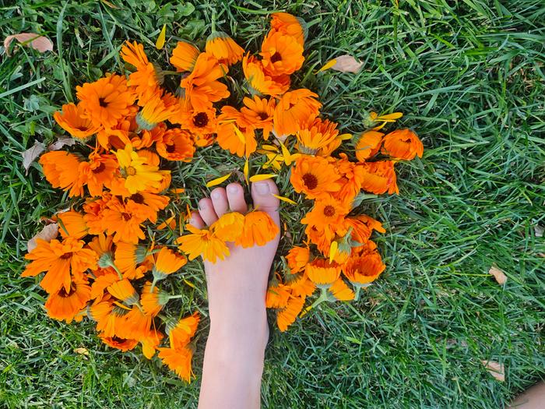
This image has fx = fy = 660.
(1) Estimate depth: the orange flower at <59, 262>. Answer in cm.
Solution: The orange flower at <59, 262> lies at roughly 61.0 cm from the camera.
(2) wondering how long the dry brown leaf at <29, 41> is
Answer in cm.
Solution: Measured end to end, the dry brown leaf at <29, 41> is approximately 4.5 cm.
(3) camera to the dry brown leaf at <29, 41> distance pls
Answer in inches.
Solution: The range from the camera to the dry brown leaf at <29, 41> is 23.6 in.
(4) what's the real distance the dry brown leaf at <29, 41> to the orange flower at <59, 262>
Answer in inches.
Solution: The actual distance between the dry brown leaf at <29, 41> and the orange flower at <59, 262> is close to 8.1 in.
